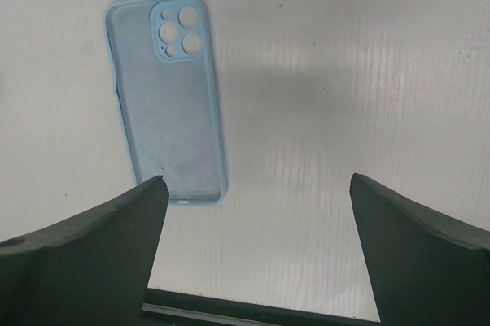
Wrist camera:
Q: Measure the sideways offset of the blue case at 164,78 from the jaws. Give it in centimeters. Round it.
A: Left 8 cm
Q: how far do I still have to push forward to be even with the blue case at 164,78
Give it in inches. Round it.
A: 5 in
